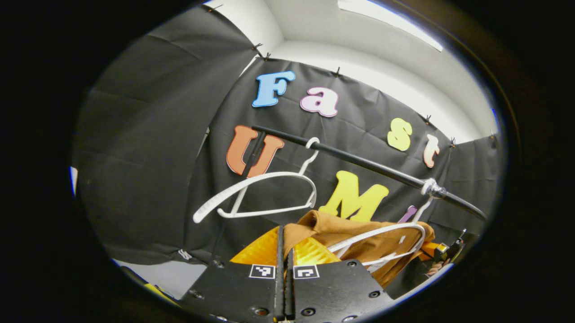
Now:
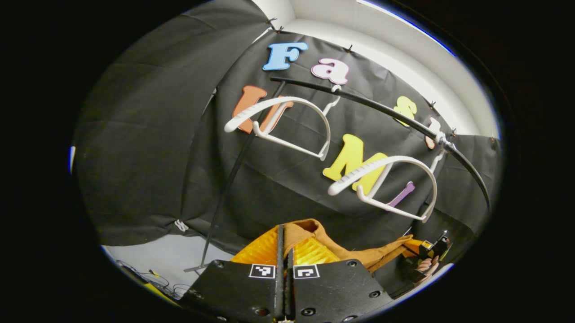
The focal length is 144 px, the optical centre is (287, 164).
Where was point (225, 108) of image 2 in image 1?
[218, 150]
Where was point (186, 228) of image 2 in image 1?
[189, 256]
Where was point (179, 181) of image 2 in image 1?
[180, 217]
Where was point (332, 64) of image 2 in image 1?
[321, 94]
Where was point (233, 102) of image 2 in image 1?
[226, 144]
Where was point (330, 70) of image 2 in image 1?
[319, 101]
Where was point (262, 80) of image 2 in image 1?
[253, 119]
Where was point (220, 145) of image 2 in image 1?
[216, 186]
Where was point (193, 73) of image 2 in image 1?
[185, 113]
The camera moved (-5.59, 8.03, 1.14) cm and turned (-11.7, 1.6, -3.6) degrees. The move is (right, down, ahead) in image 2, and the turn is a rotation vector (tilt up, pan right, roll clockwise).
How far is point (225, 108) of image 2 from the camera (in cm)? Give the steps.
Match in image 1: (218, 150)
Lens distortion: too large to triangulate
Estimated depth ≈ 69.4 cm
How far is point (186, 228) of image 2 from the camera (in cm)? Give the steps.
Match in image 1: (189, 256)
Lens distortion: too large to triangulate
Estimated depth ≈ 82.8 cm
